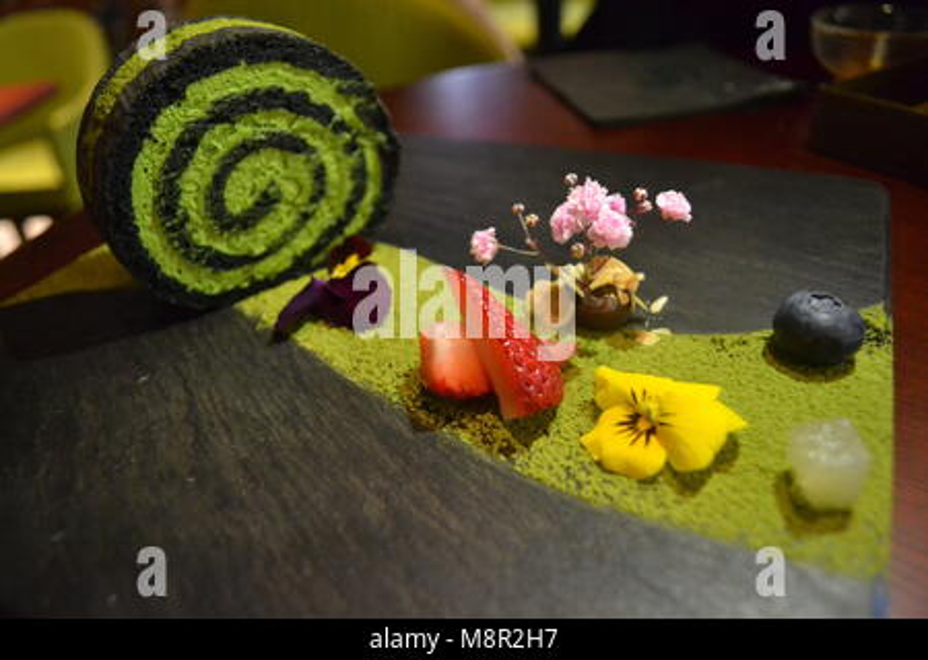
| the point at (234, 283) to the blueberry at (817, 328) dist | 12.9 cm |
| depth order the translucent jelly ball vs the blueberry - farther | The blueberry |
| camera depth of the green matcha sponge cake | 26.3 cm |
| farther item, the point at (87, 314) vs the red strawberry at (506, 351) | The point at (87, 314) |
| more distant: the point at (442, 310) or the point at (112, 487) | The point at (442, 310) |
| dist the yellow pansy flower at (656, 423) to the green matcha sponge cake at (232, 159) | 11.3 cm |
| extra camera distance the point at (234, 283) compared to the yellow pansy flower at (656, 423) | 5.6 cm |
